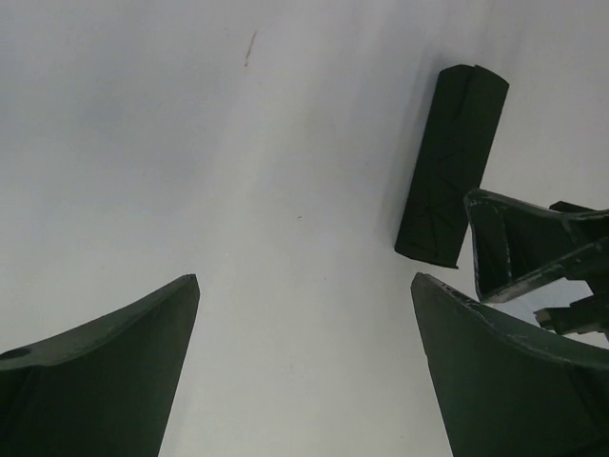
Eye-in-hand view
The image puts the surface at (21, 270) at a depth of 8.7 in.
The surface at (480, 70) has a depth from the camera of 11.5 in.
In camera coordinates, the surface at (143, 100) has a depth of 9.1 in.
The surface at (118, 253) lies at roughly 9.5 in from the camera.
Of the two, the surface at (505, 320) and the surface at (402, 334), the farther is the surface at (402, 334).
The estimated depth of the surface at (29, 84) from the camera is 8.2 in.
